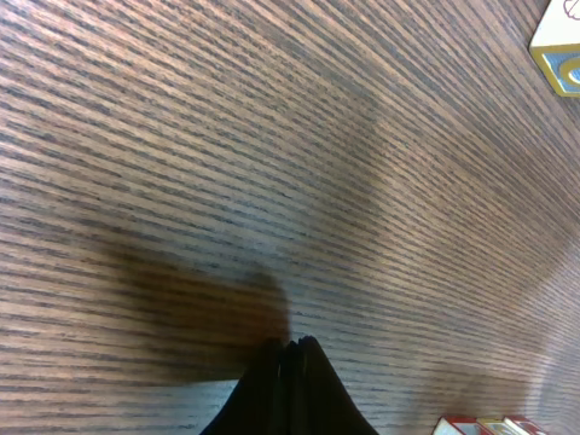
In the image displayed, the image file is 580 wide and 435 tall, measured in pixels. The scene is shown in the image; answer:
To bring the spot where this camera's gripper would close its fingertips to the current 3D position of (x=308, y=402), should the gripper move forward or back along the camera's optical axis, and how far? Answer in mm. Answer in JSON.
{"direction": "back", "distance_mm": 32}

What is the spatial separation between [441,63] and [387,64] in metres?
0.019

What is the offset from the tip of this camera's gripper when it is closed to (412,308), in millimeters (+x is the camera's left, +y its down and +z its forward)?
(-39, -5, 28)

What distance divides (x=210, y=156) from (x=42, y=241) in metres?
0.032

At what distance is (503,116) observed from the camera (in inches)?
4.75

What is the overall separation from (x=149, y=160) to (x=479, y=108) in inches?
3.69

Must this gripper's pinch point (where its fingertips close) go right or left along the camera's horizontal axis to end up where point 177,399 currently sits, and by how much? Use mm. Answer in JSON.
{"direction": "left", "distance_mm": 25}

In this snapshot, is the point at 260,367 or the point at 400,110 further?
the point at 400,110

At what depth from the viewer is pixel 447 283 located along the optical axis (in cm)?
13.0

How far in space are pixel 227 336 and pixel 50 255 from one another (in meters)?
0.041

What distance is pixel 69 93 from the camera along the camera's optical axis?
6.1 centimetres

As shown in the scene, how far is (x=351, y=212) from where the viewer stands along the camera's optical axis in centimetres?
9.8

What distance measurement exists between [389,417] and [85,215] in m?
0.119

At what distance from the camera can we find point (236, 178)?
79 millimetres

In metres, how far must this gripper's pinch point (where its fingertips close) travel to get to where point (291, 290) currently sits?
0.016

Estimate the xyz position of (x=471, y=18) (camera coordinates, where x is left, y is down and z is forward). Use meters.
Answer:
(-0.048, -0.052, 0.102)

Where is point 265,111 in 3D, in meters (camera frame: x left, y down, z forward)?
(0.005, -0.021, 0.079)

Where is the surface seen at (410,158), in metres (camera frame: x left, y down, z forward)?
(-0.032, -0.016, 0.104)

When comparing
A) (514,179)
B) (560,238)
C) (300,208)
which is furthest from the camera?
(560,238)

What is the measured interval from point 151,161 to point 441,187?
0.270ft

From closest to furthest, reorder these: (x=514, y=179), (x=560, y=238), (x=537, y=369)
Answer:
(x=514, y=179)
(x=560, y=238)
(x=537, y=369)

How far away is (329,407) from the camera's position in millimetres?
61

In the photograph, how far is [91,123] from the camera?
6.3 centimetres

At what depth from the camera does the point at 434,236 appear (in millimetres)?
119

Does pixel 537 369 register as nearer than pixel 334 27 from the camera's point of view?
No

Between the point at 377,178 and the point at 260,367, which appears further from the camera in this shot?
the point at 377,178

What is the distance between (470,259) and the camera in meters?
0.133
